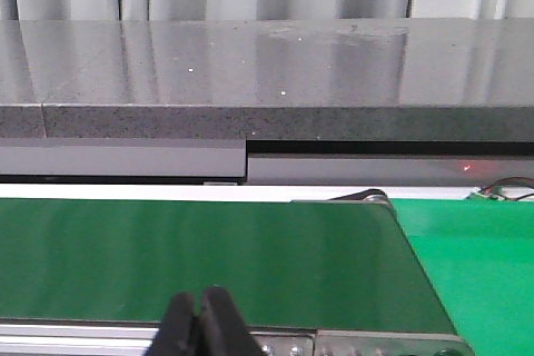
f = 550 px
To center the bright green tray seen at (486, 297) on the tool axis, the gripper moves 9 in right and 6 in down.
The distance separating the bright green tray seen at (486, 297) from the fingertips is 15 in.
